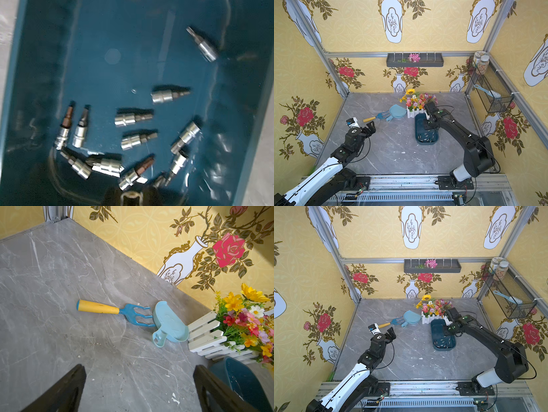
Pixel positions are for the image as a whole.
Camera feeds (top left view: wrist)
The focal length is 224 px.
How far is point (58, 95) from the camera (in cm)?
21.3
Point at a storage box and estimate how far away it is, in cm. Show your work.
Position in the image: (17, 43)
Edges: (9, 63), (267, 105)
Size in pixels = √((267 - 9)² + (105 - 63)²) = 261 px
Real size ≈ 17.1 cm
Distance = focal length × real size / size in pixels = 224 × 17.1 / 261 = 14.7 cm
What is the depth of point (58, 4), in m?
0.187
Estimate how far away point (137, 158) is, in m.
0.213
